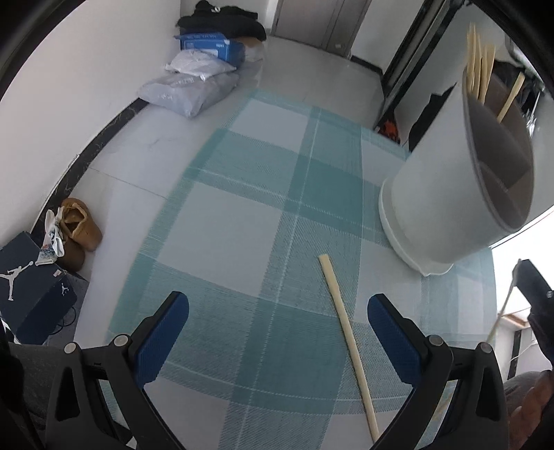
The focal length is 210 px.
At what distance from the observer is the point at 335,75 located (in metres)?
1.239

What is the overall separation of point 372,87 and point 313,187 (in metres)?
1.806

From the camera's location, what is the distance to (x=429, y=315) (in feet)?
0.513

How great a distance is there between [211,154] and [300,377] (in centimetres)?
19.1

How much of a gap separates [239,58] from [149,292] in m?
1.340

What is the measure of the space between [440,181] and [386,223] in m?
0.067

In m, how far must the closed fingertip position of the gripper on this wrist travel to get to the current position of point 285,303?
0.015

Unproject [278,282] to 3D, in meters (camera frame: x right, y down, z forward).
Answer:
(0.001, 0.032, 0.144)

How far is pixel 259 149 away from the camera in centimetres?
19.0

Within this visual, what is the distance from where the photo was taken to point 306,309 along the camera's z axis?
14.0 cm

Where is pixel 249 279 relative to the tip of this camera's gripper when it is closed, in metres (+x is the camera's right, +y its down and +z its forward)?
(-0.018, -0.006, 0.010)

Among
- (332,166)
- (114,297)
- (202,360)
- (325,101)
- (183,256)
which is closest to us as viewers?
(202,360)

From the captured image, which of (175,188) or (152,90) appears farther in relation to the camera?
(152,90)

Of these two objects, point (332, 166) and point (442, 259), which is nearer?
point (442, 259)

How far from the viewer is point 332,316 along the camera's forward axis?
0.142 m

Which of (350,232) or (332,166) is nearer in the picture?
(350,232)

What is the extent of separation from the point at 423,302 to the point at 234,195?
19.8 centimetres

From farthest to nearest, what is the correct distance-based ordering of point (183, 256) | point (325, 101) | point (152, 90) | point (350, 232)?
point (325, 101) > point (152, 90) > point (350, 232) > point (183, 256)

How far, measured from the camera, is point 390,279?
0.164m

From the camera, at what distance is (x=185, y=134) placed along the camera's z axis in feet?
2.356

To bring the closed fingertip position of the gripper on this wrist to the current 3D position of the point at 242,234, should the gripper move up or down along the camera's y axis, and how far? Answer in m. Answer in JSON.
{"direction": "up", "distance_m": 0.037}

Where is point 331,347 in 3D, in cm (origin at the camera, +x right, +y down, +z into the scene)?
(3.9, 7.7, 13.2)

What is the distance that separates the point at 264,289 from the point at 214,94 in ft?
3.106

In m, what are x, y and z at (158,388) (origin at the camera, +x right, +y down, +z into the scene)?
(-0.077, 0.098, 0.096)

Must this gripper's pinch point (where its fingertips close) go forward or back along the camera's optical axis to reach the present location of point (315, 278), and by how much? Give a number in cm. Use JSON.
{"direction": "forward", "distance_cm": 2.1}

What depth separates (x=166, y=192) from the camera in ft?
1.997

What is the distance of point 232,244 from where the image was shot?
14.8 cm
